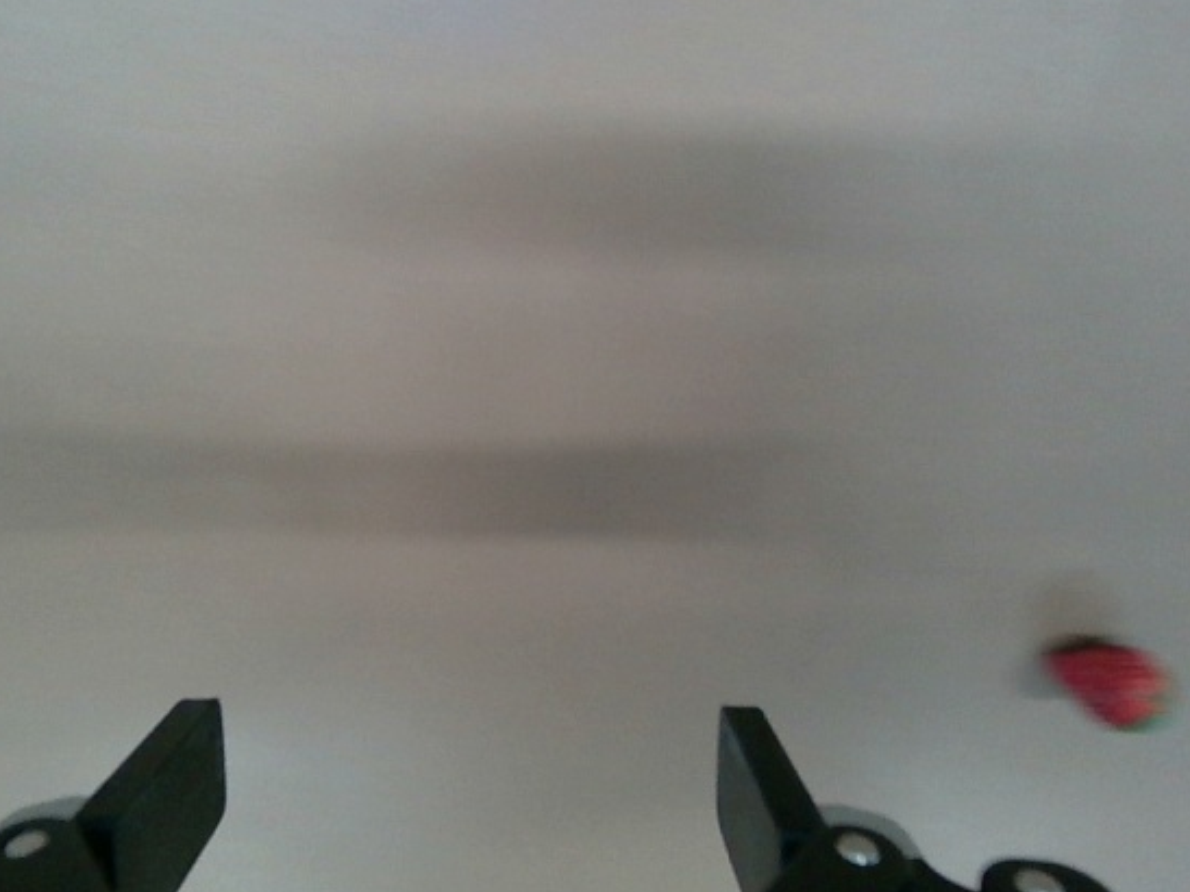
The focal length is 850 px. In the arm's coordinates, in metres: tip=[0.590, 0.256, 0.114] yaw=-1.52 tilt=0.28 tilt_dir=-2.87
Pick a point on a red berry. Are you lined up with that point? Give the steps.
Red berry: at (1106, 684)
Spot straight below the gripper: (473, 460)
Gap right in the picture ≈ 0.227 m
Gap up in the picture ≈ -0.091 m
Picture right, in the arm's axes = (cos(yaw), sin(yaw)) = (cos(-1.52), sin(-1.52)) = (0.051, -0.999)
Picture up, in the arm's axes = (-sin(yaw), cos(yaw)) = (0.999, 0.051)
Move = gap right × picture right + gap up × picture up = 0.227 × (0.051, -0.999) + (-0.091) × (0.999, 0.051) = (-0.079, -0.231) m
New position = tip + move = (0.590, 0.256) + (-0.079, -0.231) = (0.511, 0.025) m
Distance to move = √((-0.079)² + (-0.231)²) = 0.244 m
Lined up (within 0.02 m)? 0.244 ≥ 0.02, so no
